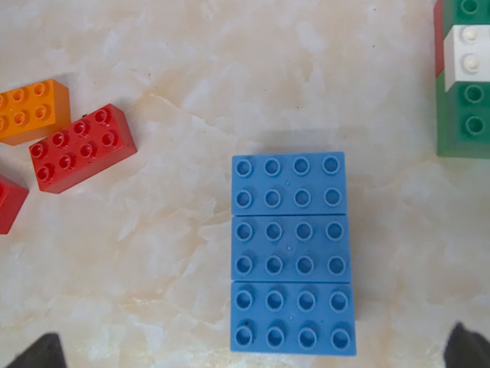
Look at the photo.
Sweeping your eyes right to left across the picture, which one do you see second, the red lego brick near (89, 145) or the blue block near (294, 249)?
The red lego brick.

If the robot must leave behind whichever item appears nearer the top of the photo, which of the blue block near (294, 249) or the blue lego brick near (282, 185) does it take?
The blue block.

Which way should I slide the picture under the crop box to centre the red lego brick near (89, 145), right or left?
Right.

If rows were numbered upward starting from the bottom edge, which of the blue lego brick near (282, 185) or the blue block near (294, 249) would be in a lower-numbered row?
The blue block.

